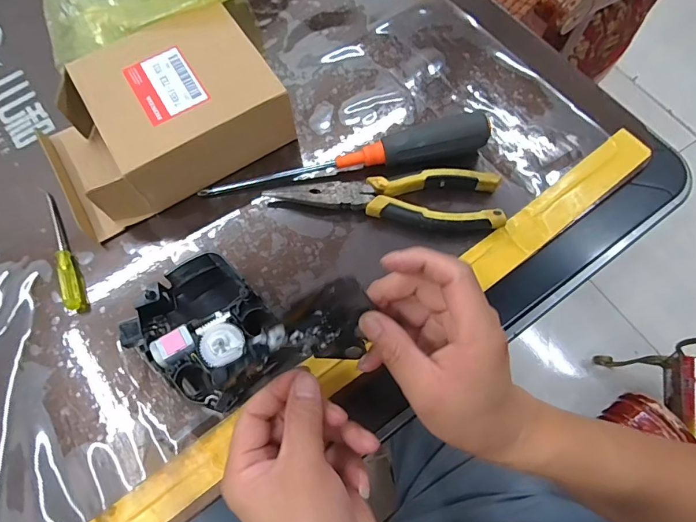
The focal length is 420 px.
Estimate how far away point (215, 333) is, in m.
0.302
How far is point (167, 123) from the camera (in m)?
0.333
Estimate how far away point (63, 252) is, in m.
0.348
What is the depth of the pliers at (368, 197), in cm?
35.3
